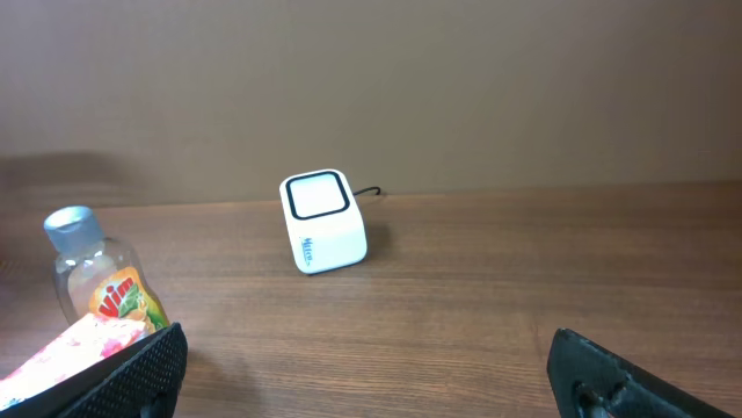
If someone named the wrong side of the bottle located at x=101, y=286 for the white scanner from the camera's view, which side would the error say: left or right?
Left
Cutting the photo along a vertical line between the white scanner and the bottle located at x=101, y=286, which half, right or left, would the white scanner end up in?
Right
